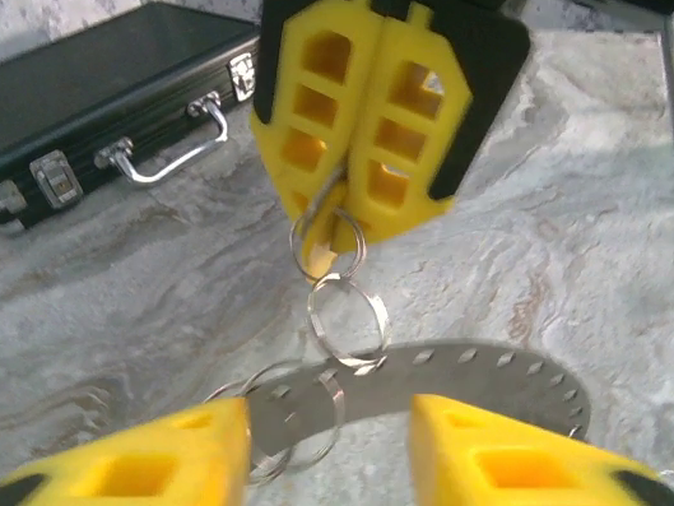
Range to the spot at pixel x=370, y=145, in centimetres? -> 10.7 centimetres.
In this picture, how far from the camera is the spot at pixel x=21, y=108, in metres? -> 0.393 metres.
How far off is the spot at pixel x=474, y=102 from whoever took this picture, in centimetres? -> 9.3 centimetres.
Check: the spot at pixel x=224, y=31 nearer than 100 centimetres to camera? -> Yes.
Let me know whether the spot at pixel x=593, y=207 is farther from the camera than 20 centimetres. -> Yes.
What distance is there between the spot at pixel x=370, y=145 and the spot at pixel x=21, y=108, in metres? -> 0.402 metres.
